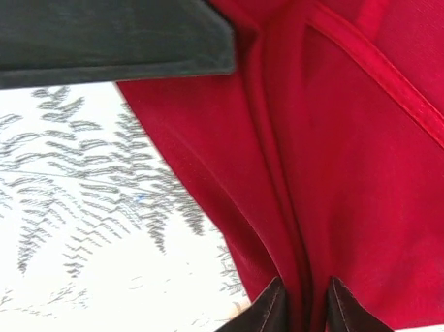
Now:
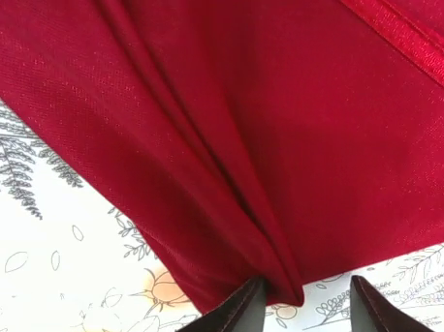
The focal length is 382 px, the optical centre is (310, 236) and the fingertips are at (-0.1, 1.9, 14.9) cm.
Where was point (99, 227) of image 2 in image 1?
[206, 267]
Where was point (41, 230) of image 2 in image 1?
[162, 262]
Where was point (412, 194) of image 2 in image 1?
out of view
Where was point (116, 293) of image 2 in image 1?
[205, 317]
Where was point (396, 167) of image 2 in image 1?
out of view
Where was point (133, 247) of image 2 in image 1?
[228, 284]
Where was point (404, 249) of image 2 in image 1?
out of view
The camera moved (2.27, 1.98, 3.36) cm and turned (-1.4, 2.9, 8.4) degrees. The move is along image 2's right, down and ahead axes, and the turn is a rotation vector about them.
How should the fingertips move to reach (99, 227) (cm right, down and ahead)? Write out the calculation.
In image 1: (206, 267)
Lens distortion: small
Corrected for the turn = (206, 267) rotated by (1.4, -2.9, -8.4) degrees = (190, 275)
Disparity in x = 190 - 99 = 91 px
Pixels from centre = 190 - 310 = -120 px
Depth = (focal length * move right - pixels from centre * move ahead) / disparity = (382 * 2.27 - (-120) * 3.36) / 91 = (867.14 - (-403.2)) / 91 = 1270.34 / 91 = 14.0 cm
Right of the camera = (x - centre x) * depth / focal length = (99 - 310) * 14.0 / 382 = -7.7 cm
Down from the camera = (y - centre y) * depth / focal length = (227 - 236) * 14.0 / 382 = -0.3 cm
From the fingertips = (right, down, depth) - fingertips = (-7.7, -0.3, 14.0) - (-0.1, 1.9, 14.9) = (-7.6, -2.2, -0.9) cm
Would closing now pinch that exact spot? no
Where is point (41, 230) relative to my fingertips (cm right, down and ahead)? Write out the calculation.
In image 1: (162, 262)
Lens distortion: small
Corrected for the turn = (162, 262) rotated by (1.4, -2.9, -8.4) degrees = (145, 276)
Disparity in x = 145 - 41 = 104 px
Pixels from centre = 145 - 310 = -165 px
Depth = (focal length * move right - pixels from centre * move ahead) / disparity = (382 * 2.27 - (-165) * 3.36) / 104 = (867.14 - (-554.4)) / 104 = 1421.54 / 104 = 13.7 cm
Right of the camera ~ -9.8 cm
Down from the camera ~ -0.2 cm
From the fingertips = (right, down, depth) - fingertips = (-9.8, -0.2, 13.7) - (-0.1, 1.9, 14.9) = (-9.7, -2.1, -1.2) cm
Would closing now pinch that exact spot? no
